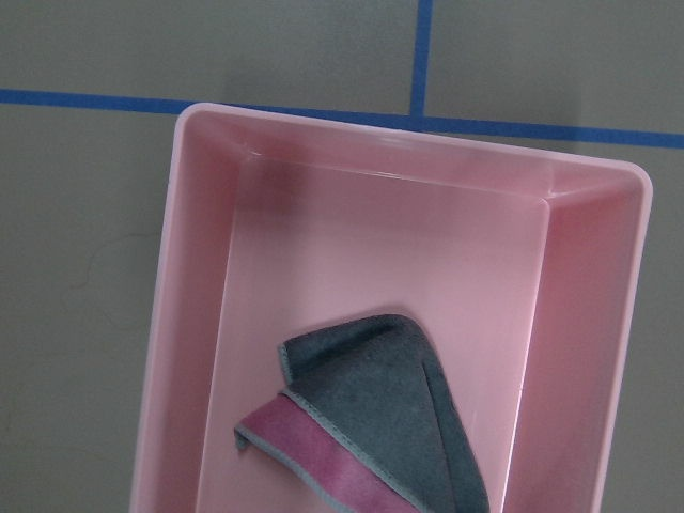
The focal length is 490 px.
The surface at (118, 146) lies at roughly 36 centimeters from the camera.
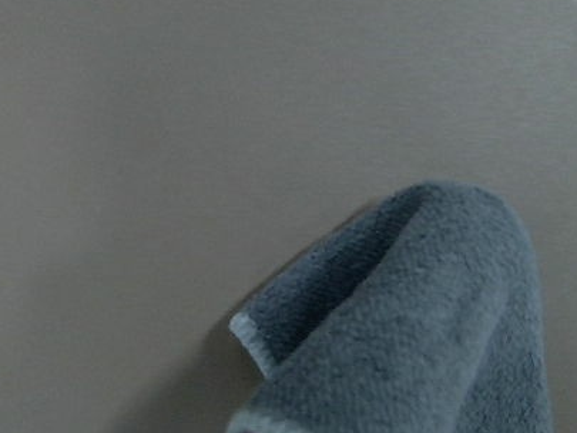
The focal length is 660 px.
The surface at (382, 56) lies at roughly 19 centimeters from the camera.
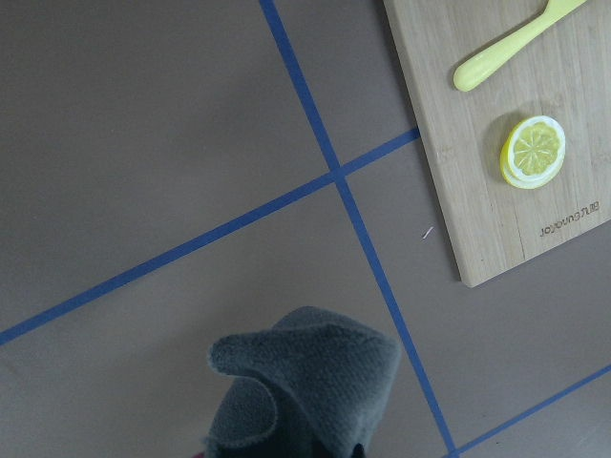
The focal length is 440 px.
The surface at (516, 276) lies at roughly 47 centimeters from the camera.
